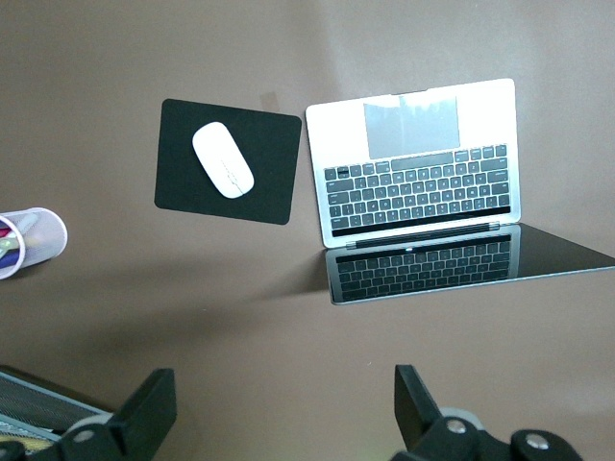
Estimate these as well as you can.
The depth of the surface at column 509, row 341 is 23.5 inches.
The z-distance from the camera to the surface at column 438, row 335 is 23.4 inches.
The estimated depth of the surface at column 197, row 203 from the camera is 22.2 inches.
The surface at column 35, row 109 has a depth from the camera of 21.3 inches.
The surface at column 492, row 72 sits 20.9 inches from the camera.
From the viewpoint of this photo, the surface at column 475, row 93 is 21.0 inches away.
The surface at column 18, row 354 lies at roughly 23.8 inches from the camera.
